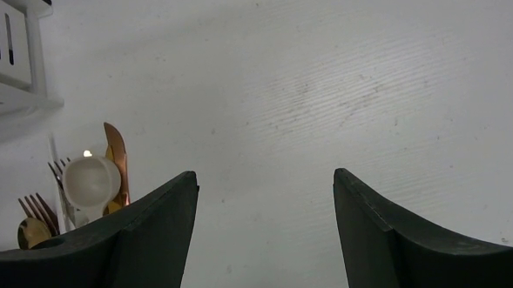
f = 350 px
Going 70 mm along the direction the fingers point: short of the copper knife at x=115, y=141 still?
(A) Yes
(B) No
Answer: (A)
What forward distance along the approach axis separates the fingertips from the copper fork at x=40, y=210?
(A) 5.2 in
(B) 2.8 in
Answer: (B)
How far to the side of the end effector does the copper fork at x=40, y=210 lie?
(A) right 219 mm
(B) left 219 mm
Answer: (B)
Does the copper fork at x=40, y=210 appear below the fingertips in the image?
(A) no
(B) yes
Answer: (B)
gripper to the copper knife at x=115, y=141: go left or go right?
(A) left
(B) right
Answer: (A)
